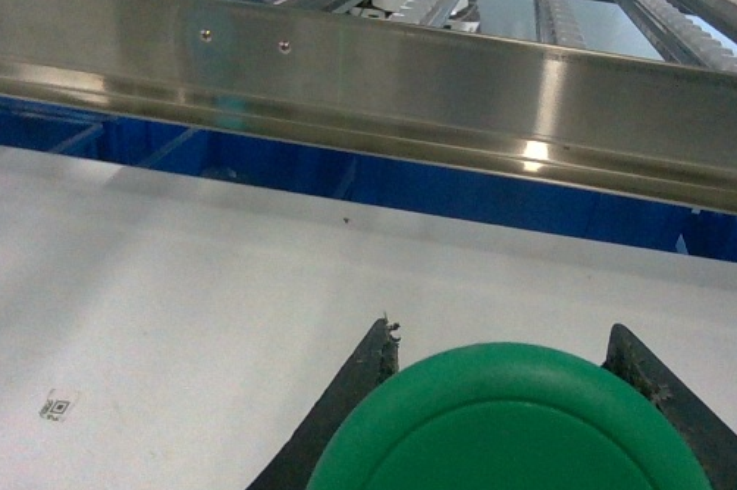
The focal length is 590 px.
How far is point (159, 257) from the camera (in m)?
0.439
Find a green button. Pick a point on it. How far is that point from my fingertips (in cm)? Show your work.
Where the fingertips would meet: pixel (495, 339), depth: about 10.1 cm
Green button: pixel (494, 445), depth: about 6.2 cm
Ahead = object depth - fingertip depth = 6.2 - 10.1 = -3.9 cm
Right of the fingertips: about -0.4 cm
Down from the fingertips: about 0.2 cm
Distance = sqrt(ahead^2 + right^2 + down^2) = sqrt((-3.9)^2 + (-0.4)^2 + 0.2^2) = 3.9 cm
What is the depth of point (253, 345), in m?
0.386
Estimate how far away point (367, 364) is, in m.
0.080
